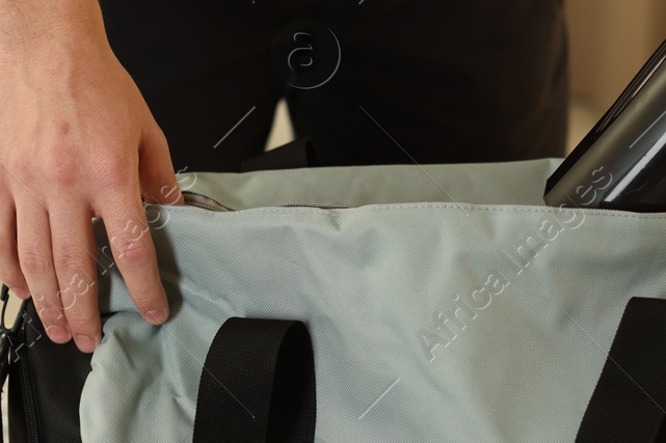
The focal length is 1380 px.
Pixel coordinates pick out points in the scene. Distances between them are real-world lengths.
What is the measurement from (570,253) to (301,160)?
0.27m

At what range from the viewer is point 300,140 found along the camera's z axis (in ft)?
3.36

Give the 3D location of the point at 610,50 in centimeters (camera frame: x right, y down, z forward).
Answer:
(53, -33, 259)

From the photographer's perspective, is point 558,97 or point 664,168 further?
point 558,97

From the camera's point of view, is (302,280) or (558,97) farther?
(558,97)

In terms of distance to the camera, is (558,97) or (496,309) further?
(558,97)

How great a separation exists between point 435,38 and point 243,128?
177 millimetres

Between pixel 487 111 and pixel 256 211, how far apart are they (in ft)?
1.31

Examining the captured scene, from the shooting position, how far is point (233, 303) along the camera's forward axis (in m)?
0.87

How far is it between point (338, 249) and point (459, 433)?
13 centimetres

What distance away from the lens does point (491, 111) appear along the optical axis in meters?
1.20

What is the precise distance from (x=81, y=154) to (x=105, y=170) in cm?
2

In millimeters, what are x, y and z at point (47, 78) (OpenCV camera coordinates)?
(-161, -81, 816)

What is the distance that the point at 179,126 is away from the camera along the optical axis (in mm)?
1136

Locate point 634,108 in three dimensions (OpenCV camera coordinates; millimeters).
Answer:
(192, -73, 868)

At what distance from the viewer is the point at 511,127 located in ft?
4.00

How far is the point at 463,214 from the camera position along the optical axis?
83cm

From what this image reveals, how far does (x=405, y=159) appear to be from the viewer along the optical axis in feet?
3.96

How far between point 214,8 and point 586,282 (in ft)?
1.40

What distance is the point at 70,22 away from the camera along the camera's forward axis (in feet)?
2.71

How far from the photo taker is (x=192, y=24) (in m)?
1.10
